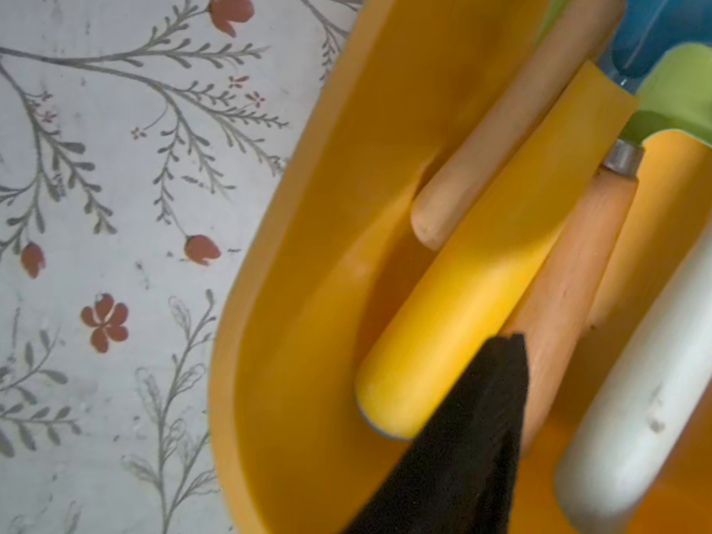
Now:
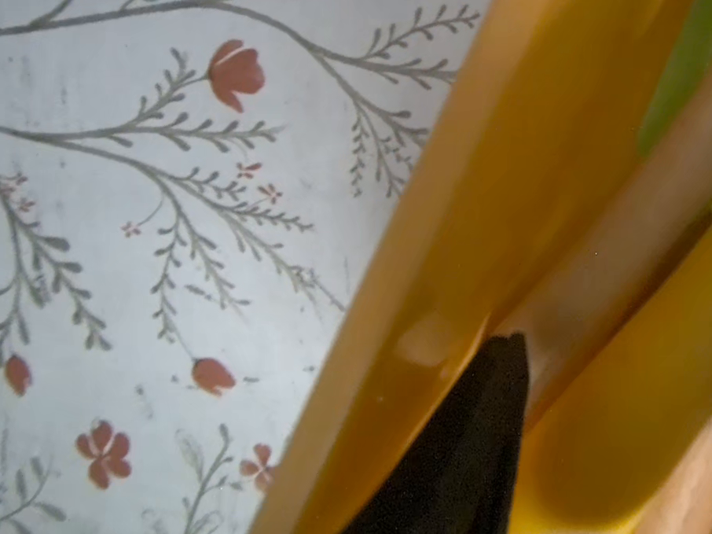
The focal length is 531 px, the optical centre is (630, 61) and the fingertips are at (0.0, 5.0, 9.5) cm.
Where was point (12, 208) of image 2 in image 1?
[38, 119]
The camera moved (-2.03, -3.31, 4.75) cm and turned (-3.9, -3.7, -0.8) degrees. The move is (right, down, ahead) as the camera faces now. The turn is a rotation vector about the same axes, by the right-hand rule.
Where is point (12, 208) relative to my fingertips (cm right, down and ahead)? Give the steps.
Match in image 1: (38, 119)
Lens distortion: small
Without the rotation = (38, 119) rotated by (3.9, 3.7, 0.8) degrees = (112, 73)
Shift in y = 73 - 208 = -135 px
Pixels from centre = 73 - 61 = 12 px
Depth = (focal length * move down - pixels from centre * move ahead) / shift = (531 * (-3.31) - 12 * 4.75) / (-135) = (-1757.61 - 57) / (-135) = -1814.61 / (-135) = 13.4 cm
Right of the camera: about -15.7 cm
Down from the camera: about 3.5 cm
Offset = (right, down, depth) - fingertips = (-15.7, 3.5, 13.4) - (0.0, 5.0, 9.5) = (-15.7, -1.5, 3.9) cm
Between the fingers? no
